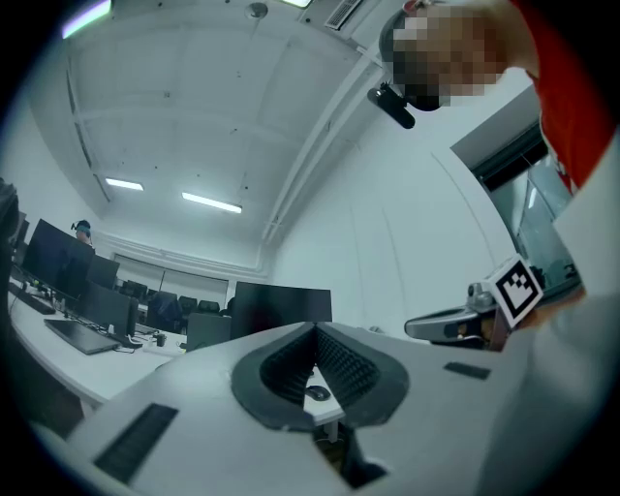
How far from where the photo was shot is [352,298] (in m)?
1.092

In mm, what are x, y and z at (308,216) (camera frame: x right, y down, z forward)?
(-38, -514, 2365)

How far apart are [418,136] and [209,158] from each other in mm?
3212

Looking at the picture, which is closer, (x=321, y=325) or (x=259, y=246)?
(x=321, y=325)

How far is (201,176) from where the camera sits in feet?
8.310

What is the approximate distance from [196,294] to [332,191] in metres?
4.578

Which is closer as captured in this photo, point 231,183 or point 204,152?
point 204,152

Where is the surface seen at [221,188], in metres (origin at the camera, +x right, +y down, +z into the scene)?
(-2.013, -1.337, 2.855)

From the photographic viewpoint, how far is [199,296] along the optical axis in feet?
11.716

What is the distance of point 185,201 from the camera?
9.765 ft

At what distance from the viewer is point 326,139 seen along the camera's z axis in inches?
56.91

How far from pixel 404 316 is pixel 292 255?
2.174 metres

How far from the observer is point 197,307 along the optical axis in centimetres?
212.5

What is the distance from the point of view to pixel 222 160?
228.6 centimetres

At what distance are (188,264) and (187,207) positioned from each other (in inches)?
60.86

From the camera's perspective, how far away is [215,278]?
12.977 ft

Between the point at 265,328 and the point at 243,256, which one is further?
the point at 243,256

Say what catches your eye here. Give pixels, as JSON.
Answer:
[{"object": "mouse", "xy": [317, 393]}]
